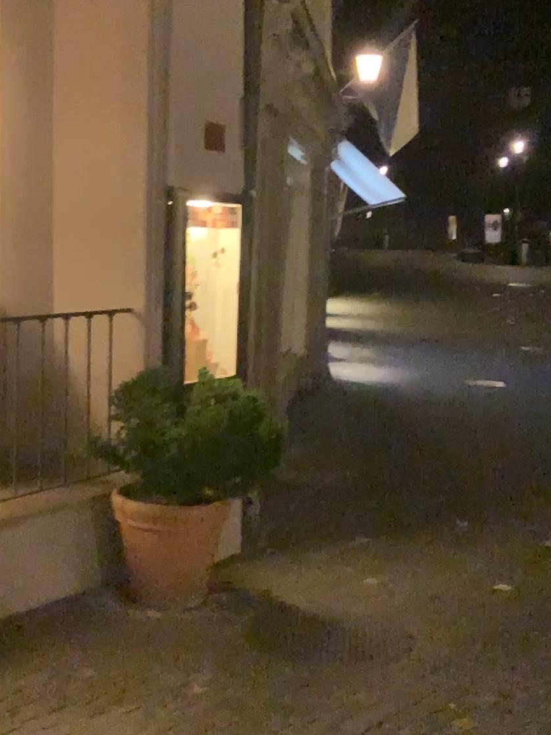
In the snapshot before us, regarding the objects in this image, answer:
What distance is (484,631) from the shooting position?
4627mm

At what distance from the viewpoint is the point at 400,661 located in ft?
14.0

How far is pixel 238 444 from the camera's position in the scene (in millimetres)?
4675

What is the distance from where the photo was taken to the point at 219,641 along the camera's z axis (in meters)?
4.40

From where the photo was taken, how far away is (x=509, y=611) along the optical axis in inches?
192

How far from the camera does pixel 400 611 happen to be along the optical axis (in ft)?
15.8

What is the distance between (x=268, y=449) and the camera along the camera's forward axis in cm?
478

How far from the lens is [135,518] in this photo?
15.4 feet
